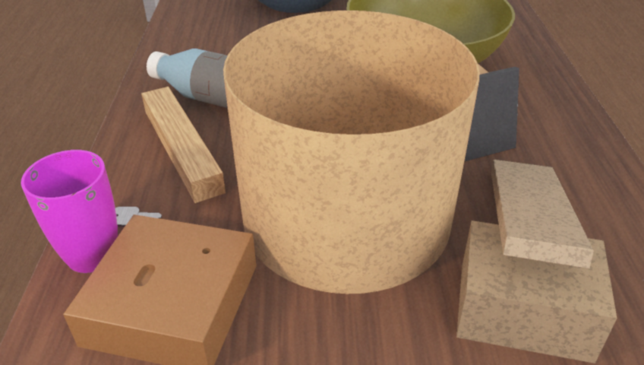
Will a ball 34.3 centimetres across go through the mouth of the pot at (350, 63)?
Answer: nope
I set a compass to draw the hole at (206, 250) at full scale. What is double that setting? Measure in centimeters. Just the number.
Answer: 0.6
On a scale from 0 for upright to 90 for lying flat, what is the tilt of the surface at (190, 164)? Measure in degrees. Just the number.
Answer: 90
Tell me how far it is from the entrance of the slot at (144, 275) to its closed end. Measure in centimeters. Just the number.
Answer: 0.4
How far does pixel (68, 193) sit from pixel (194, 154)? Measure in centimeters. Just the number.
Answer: 12.1
